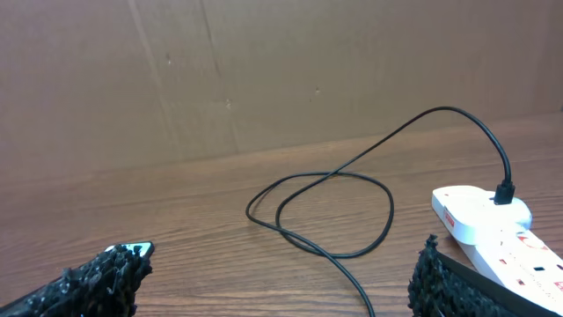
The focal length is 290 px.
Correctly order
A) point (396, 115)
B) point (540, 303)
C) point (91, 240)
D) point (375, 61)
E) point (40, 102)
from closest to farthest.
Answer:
point (540, 303)
point (91, 240)
point (375, 61)
point (396, 115)
point (40, 102)

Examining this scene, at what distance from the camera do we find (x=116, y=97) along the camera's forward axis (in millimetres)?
633

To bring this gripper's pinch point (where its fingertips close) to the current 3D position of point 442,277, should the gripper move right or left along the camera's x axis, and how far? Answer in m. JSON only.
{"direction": "right", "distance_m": 0.046}

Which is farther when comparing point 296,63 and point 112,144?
point 112,144

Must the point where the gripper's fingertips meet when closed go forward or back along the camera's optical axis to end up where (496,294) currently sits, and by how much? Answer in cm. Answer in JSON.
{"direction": "back", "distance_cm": 3.1}

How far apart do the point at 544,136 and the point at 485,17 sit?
23.5 centimetres

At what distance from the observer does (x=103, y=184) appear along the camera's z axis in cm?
64.6

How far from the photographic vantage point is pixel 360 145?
0.587m

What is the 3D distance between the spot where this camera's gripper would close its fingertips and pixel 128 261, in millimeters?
47

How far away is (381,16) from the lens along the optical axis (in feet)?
1.718

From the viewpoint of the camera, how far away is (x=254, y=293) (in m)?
0.309

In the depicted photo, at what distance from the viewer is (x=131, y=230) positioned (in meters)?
0.461

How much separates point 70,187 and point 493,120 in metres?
0.945

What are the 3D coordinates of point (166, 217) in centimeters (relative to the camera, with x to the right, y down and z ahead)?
(-18.7, 10.1, 47.4)

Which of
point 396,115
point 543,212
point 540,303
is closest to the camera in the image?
point 540,303

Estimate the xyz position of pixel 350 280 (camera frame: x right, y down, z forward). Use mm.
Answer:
(72, 124, 287)

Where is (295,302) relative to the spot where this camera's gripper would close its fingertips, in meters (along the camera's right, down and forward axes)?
(0.017, 0.114, 0.196)

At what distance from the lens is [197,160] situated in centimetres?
66.9

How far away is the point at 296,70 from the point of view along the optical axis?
1.895ft

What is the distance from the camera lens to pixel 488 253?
27.1cm

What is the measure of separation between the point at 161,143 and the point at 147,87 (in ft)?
0.426

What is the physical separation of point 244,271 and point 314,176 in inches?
8.80

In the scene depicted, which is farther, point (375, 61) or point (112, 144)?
point (112, 144)

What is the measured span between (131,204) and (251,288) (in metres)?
0.336

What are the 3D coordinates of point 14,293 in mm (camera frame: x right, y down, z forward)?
(-350, 180, 376)

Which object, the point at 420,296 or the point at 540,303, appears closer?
the point at 420,296

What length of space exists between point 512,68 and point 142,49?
733 millimetres
